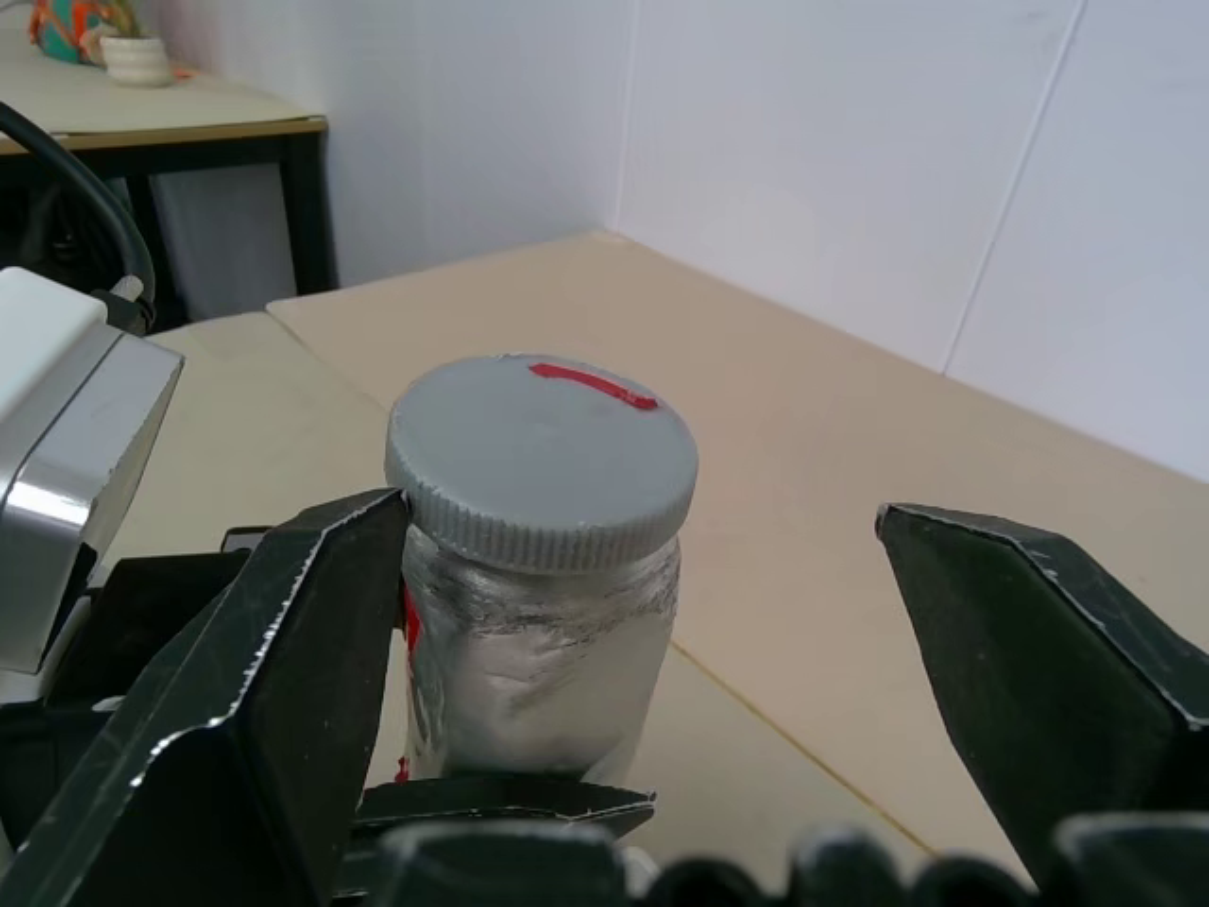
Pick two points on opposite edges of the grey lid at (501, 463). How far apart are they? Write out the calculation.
True size ≈ 4.2 cm
Opposite edges: (386, 463), (696, 463)
Apparent size = 696 - 386 = 310 px
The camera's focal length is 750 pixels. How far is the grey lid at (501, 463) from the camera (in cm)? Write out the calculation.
Depth = focal length · true size / apparent size = 750 · 4.2 / 310 = 10.2 cm
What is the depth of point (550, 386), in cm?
11.8
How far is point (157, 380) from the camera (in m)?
0.108
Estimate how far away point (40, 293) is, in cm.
10.6
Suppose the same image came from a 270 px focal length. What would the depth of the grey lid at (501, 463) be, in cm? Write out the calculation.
Depth = focal length · true size / apparent size = 270 · 4.2 / 310 = 3.7 cm
